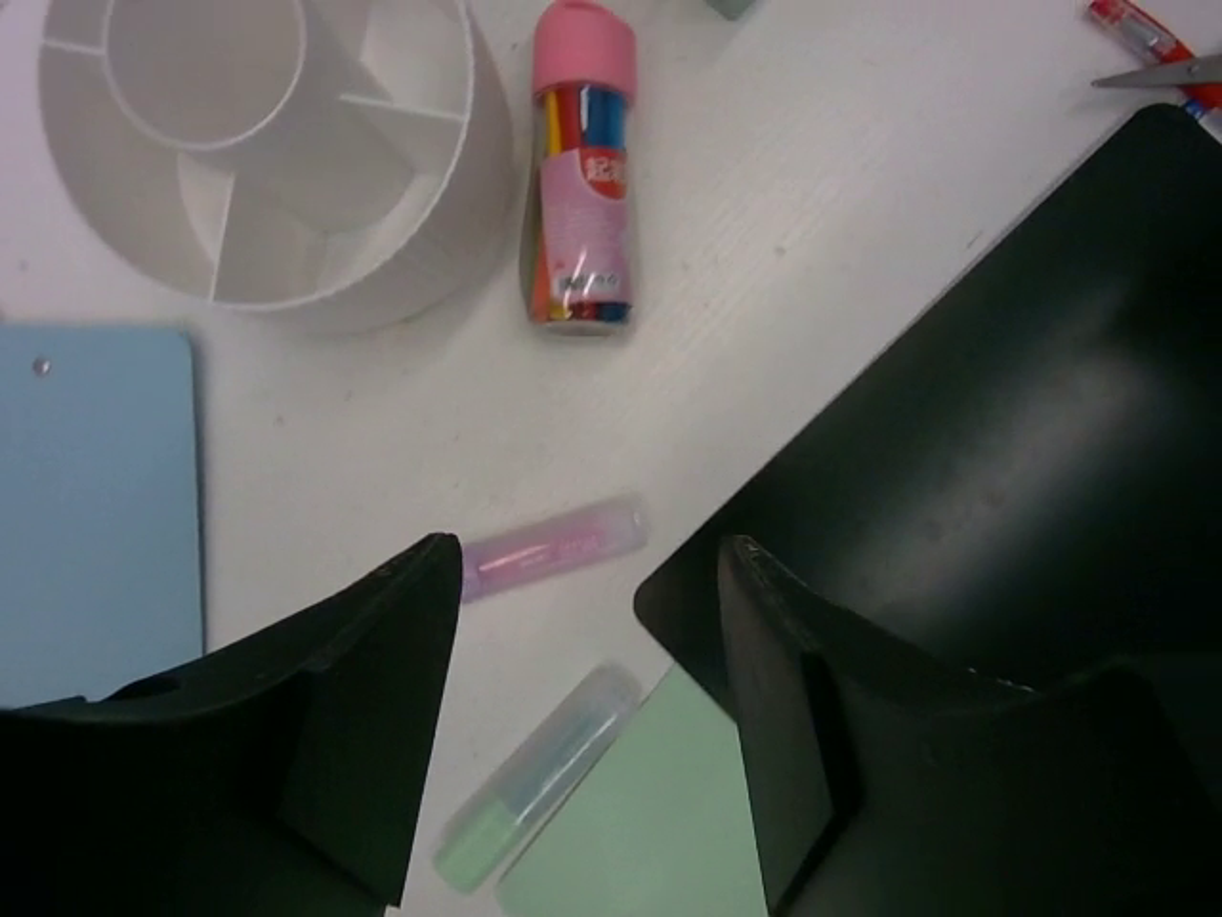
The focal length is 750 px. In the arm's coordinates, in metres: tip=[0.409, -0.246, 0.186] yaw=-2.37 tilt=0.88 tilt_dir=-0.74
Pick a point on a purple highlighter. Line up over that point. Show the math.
Purple highlighter: at (596, 533)
Where the gripper would land: (635, 503)
Error right in the image ≈ -0.017 m
Error up in the image ≈ -0.013 m
Image right, in the arm's axes = (cos(yaw), sin(yaw)) = (cos(-2.37), sin(-2.37)) = (-0.717, -0.697)
Image up, in the arm's axes = (-sin(yaw), cos(yaw)) = (0.697, -0.717)
Move = error right · image right + error up · image up = -0.017 · (-0.717, -0.697) + (-0.013) · (0.697, -0.717) = (0.003, 0.021) m
New position = tip + move = (0.409, -0.246) + (0.003, 0.021) = (0.412, -0.225) m
Length of the move = √(0.003² + 0.021²) = 0.021 m
Lined up before the move (within 0.02 m)? 0.021 ≥ 0.02, so no
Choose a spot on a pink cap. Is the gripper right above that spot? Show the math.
Pink cap: at (583, 42)
Where the gripper would land: (635, 503)
Error right in the image ≈ -0.016 m
Error up in the image ≈ 0.179 m
Image right, in the arm's axes = (cos(yaw), sin(yaw)) = (cos(-2.37), sin(-2.37)) = (-0.717, -0.697)
Image up, in the arm's axes = (-sin(yaw), cos(yaw)) = (0.697, -0.717)
Move = error right · image right + error up · image up = -0.016 · (-0.717, -0.697) + 0.179 · (0.697, -0.717) = (0.136, -0.117) m
New position = tip + move = (0.409, -0.246) + (0.136, -0.117) = (0.545, -0.363) m
Length of the move = √(0.136² + (-0.117)²) = 0.179 m
Lined up (within 0.02 m)? 0.179 ≥ 0.02, so no
